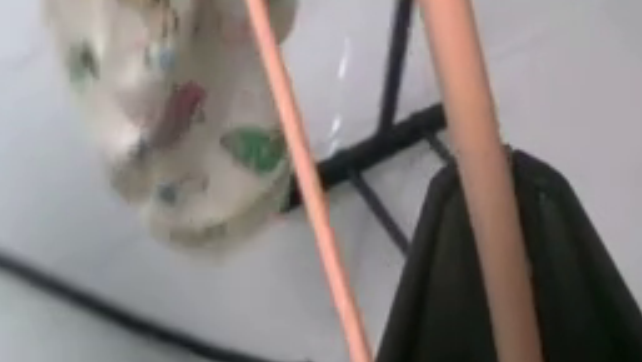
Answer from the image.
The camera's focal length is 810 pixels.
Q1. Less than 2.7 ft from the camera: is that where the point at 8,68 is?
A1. no

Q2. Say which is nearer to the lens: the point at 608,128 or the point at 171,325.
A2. point at 171,325

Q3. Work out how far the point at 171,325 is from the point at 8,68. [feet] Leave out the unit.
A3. 1.7

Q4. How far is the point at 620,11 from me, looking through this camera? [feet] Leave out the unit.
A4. 4.9

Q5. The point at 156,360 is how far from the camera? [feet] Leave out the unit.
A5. 3.7

